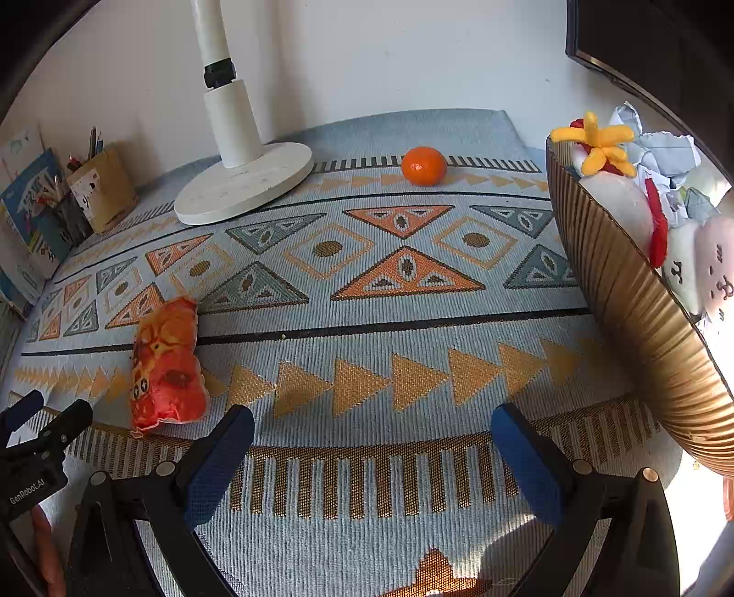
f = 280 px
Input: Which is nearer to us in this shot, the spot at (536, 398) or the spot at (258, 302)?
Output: When the spot at (536, 398) and the spot at (258, 302) are compared by distance to the camera, the closer is the spot at (536, 398).
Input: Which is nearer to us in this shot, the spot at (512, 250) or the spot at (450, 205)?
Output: When the spot at (512, 250) and the spot at (450, 205) are compared by distance to the camera, the closer is the spot at (512, 250).
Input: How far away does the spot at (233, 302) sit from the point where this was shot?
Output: Along the camera's viewing axis, the spot at (233, 302) is 15.7 cm out.
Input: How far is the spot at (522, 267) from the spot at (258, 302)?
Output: A string stretched from the spot at (522, 267) to the spot at (258, 302) would measure 16.3 cm.
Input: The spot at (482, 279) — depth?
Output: The camera is separated from the spot at (482, 279) by 15.4 cm.
